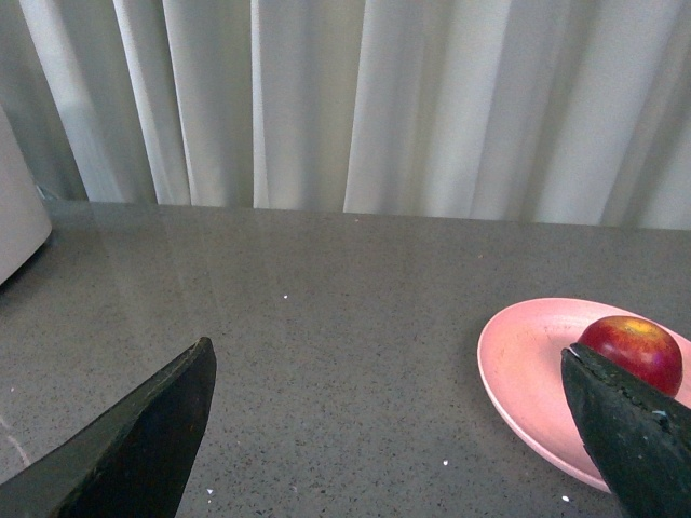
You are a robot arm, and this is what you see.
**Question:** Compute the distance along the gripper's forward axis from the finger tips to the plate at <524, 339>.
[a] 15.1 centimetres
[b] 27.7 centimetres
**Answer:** b

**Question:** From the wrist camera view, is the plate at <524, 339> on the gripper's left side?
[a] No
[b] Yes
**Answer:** a

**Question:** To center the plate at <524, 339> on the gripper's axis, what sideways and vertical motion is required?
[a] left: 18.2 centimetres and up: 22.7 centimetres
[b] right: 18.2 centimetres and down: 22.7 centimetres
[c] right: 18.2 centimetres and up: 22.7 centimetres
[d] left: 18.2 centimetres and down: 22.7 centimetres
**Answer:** b

